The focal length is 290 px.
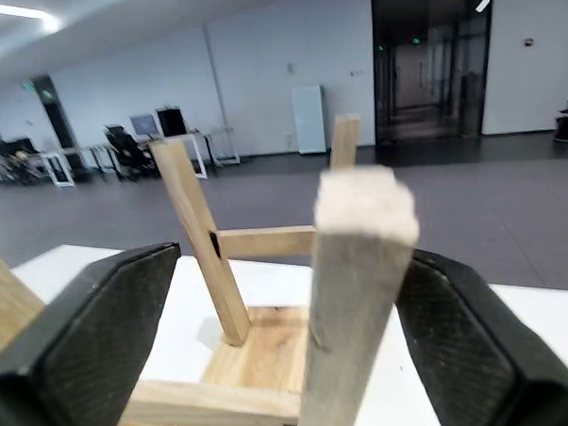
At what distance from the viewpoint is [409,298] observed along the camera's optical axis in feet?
0.264

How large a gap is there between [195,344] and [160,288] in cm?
29.8

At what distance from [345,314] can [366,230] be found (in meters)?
0.023

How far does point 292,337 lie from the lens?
329mm

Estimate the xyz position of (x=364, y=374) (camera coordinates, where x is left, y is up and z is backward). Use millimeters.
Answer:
(-23, -46, -78)

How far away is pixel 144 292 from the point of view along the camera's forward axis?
0.077 m

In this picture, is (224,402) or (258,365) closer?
(224,402)

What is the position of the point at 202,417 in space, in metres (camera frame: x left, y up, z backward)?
(0.043, -0.107, -0.143)

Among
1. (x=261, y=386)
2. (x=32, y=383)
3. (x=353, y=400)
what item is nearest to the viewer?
(x=32, y=383)

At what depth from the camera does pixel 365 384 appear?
0.264ft

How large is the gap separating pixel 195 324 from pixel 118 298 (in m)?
0.346

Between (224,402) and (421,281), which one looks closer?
(421,281)

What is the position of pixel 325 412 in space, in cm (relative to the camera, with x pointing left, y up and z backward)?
(-1.4, -6.4, -8.9)

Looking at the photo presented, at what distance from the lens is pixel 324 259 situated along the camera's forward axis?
6.4cm

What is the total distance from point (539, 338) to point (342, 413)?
62mm

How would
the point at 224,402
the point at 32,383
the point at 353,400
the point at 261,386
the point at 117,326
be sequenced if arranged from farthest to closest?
the point at 261,386, the point at 224,402, the point at 353,400, the point at 117,326, the point at 32,383

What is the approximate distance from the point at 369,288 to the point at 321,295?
0.012 m

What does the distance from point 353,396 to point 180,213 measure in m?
0.244

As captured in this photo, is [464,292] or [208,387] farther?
[208,387]

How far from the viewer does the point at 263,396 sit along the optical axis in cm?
14.2

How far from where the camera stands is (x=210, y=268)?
29.7cm

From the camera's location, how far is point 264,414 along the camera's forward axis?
135mm

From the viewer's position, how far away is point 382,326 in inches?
2.73
